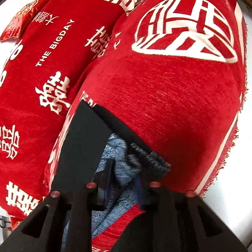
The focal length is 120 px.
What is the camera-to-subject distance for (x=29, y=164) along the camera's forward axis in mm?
499

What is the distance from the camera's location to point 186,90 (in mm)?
129

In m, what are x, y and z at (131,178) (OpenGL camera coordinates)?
(0.006, -0.046, -0.099)

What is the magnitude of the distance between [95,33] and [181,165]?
62.1cm

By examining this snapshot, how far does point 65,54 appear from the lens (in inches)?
17.00

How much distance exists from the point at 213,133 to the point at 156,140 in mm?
82

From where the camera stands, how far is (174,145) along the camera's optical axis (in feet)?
0.427

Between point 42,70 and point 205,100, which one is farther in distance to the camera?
point 42,70

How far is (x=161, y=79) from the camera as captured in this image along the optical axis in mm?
146

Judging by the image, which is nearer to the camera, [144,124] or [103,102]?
[144,124]

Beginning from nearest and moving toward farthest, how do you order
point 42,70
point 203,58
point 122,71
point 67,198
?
point 67,198 < point 203,58 < point 122,71 < point 42,70

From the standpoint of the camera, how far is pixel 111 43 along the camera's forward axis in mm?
435

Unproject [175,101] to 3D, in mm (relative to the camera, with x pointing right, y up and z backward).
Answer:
(60, 30, -134)

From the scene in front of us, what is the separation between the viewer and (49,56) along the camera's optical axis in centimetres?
41.9

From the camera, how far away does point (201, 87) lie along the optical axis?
0.402 ft

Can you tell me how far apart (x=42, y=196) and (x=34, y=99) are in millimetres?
659

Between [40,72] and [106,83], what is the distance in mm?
454
